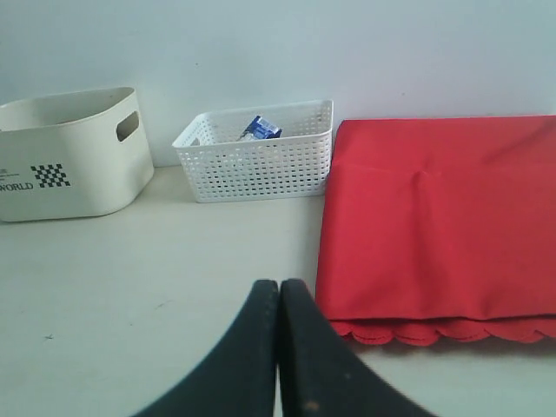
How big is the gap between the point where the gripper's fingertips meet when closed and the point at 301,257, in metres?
0.349

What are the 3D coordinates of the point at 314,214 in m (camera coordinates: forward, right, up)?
(0.542, 0.048, -0.029)

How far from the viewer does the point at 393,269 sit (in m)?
0.407

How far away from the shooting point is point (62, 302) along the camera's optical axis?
0.455m

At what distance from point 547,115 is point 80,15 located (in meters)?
0.703

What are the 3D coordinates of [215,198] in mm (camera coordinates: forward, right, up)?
(606, -87, -10)

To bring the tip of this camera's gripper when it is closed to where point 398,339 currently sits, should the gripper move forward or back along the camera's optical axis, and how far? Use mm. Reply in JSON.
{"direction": "forward", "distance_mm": 221}

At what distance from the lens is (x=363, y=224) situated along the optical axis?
0.478 meters

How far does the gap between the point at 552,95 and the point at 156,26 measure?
0.585m

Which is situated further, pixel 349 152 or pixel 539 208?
pixel 349 152

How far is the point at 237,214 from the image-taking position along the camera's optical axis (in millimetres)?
569

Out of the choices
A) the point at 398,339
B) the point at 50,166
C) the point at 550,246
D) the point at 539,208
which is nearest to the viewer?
the point at 398,339

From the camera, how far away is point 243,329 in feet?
0.289

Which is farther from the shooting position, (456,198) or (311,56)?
(311,56)

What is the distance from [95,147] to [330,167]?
313mm

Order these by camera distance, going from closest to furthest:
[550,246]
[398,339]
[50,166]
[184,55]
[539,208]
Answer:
[398,339]
[550,246]
[539,208]
[50,166]
[184,55]

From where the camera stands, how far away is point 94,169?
0.577 meters

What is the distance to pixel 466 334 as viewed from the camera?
0.334 metres

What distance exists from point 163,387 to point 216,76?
468mm

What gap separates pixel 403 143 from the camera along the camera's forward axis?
0.622 metres

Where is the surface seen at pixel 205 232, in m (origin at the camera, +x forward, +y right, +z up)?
(0.541, -0.089, -0.052)

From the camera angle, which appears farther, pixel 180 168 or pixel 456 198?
pixel 180 168

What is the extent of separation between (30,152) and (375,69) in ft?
1.604

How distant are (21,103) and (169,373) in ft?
1.883

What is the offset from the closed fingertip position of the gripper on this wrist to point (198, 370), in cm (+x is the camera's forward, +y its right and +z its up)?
(-4.6, -1.5, 0.3)

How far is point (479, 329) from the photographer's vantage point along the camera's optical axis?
13.21 inches

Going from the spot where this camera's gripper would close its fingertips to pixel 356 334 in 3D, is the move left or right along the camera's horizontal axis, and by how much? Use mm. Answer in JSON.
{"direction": "right", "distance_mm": 64}
